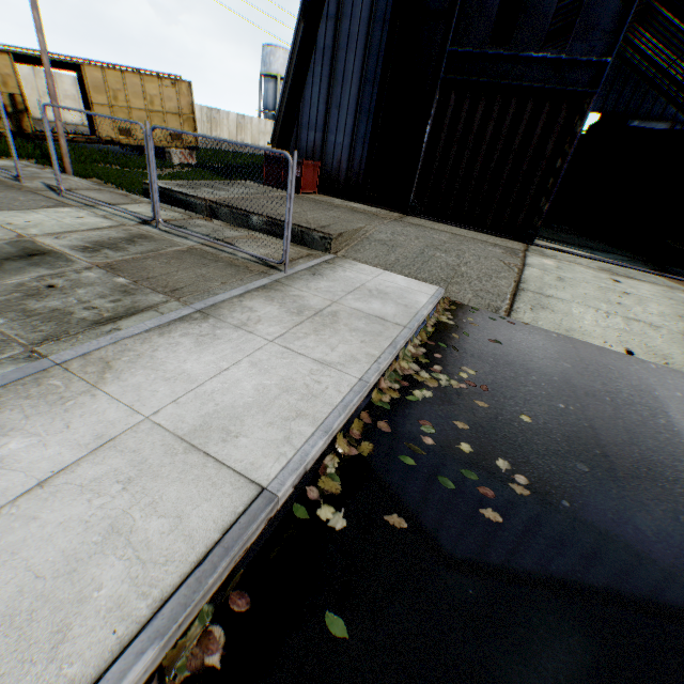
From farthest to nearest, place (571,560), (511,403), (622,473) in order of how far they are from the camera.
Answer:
(511,403)
(622,473)
(571,560)

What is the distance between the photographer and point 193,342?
431cm

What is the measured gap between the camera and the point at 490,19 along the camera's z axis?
10.2 m

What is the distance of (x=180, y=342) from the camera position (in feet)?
14.0

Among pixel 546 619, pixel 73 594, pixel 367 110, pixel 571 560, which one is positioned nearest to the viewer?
pixel 73 594

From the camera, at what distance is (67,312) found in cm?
445

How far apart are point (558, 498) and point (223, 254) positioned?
706 cm

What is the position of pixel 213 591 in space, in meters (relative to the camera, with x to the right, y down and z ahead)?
(-0.82, 1.59, 2.18)

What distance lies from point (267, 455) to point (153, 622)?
1290 mm

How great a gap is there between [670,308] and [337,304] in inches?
301

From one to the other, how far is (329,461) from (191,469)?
1.20 m

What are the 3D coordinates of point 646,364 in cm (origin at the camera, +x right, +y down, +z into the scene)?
(569, 43, 639)

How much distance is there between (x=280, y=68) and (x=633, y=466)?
5999 centimetres

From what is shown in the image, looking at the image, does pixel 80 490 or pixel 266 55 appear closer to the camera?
pixel 80 490

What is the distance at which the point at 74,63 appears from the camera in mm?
16500

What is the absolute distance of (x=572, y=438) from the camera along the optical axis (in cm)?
417

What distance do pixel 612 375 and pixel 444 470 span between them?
4359 millimetres

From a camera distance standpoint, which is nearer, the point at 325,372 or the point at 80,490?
the point at 80,490

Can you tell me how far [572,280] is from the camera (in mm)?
8391

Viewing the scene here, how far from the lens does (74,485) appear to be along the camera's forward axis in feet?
8.14

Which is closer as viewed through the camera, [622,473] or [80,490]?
[80,490]

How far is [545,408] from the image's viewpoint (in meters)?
4.63

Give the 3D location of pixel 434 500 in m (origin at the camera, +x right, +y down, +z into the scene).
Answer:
(0.84, 1.44, 3.09)
